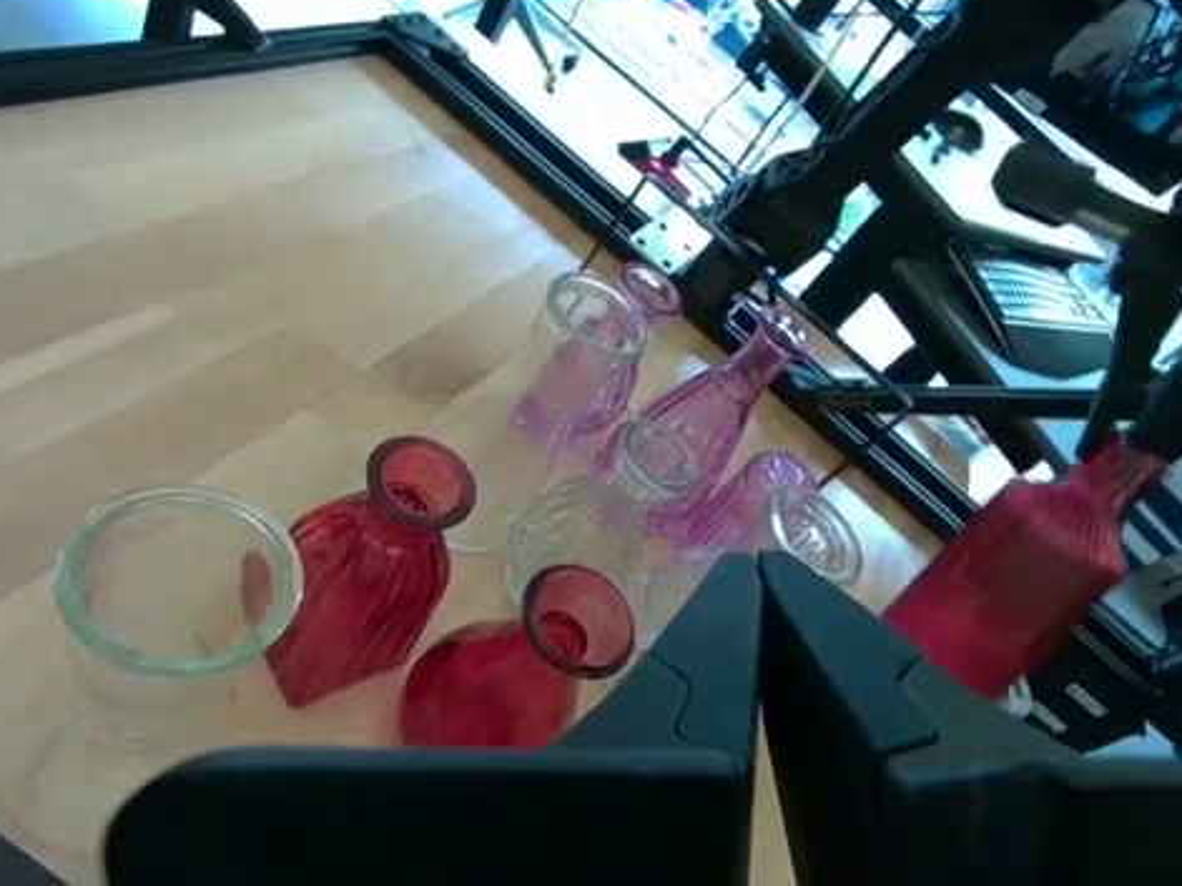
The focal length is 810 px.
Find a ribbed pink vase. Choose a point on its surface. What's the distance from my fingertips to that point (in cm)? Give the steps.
Where the fingertips would meet: at (750, 583), depth ≈ 11.0 cm
Ribbed pink vase: at (703, 407), depth ≈ 44.6 cm
Ahead = object depth - fingertip depth = 44.6 - 11.0 = 33.6 cm
Right of the fingertips ≈ 0.6 cm
Down from the fingertips ≈ -3.7 cm
Straight-line distance = √(ahead² + right² + down²) = √(33.6² + 0.6² + (-3.7)²) = 33.8 cm
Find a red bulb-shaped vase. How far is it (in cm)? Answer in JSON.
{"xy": [370, 538], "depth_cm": 27.8}
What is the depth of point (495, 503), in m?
0.44
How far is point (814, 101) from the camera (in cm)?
110.1
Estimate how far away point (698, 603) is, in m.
0.09
